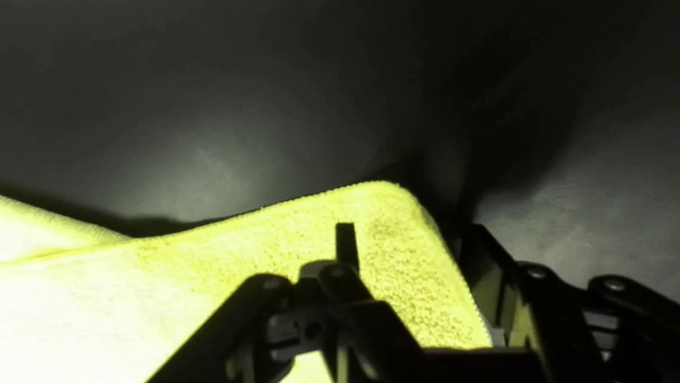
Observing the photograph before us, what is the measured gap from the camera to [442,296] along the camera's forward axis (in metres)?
0.176

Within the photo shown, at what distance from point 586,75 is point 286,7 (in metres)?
0.107

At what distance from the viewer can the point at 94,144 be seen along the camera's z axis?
0.205m

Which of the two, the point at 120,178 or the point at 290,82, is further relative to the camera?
the point at 120,178

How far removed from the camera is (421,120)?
0.167 meters

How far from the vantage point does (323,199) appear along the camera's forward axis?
0.186 meters

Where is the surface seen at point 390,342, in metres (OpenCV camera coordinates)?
(0.010, 0.031, 0.090)

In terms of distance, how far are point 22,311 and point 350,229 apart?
0.211 m

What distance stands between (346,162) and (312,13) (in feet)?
0.193

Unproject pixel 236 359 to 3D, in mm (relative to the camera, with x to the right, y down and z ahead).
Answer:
(-21, 35, 90)

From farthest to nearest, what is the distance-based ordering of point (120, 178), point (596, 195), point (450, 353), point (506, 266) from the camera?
point (120, 178), point (596, 195), point (506, 266), point (450, 353)

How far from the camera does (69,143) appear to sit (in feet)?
0.681

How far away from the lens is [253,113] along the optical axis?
181mm

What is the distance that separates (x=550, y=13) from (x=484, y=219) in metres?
0.078

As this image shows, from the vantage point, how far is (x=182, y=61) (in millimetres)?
178

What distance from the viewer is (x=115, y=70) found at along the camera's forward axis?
18.7 centimetres

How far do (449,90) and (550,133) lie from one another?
40 mm

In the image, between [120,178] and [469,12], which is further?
[120,178]

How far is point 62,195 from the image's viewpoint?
22.2 cm

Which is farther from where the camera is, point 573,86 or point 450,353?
point 573,86

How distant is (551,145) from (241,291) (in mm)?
121

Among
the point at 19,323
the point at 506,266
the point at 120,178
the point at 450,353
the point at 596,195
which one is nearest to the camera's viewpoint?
the point at 450,353

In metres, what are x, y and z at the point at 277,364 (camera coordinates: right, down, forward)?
(-0.017, 0.046, 0.117)
